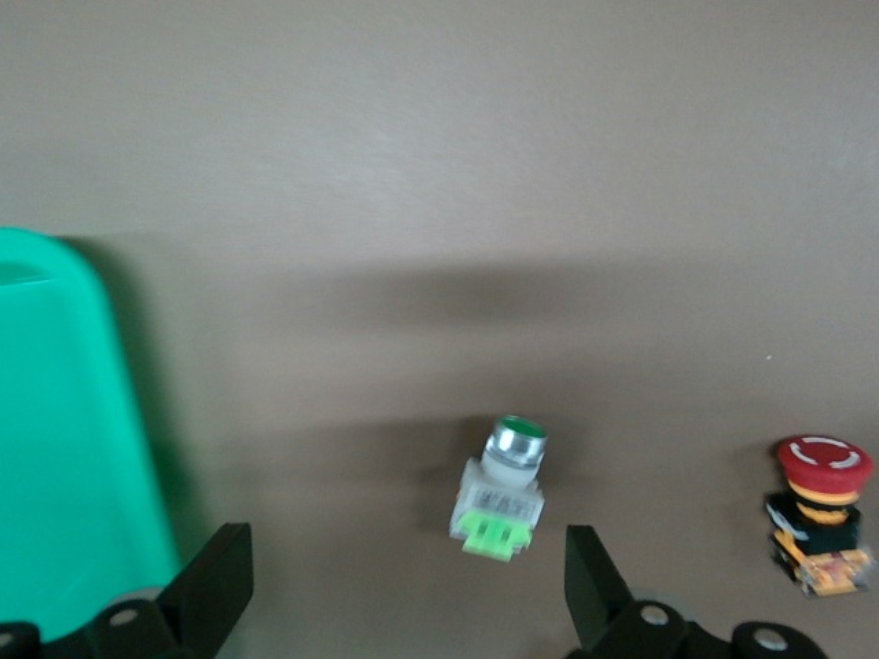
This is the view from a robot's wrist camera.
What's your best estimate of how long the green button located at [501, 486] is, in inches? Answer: 2.8 in.
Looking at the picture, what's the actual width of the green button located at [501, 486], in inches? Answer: 1.6 in.
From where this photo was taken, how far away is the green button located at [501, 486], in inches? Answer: 10.3 in.
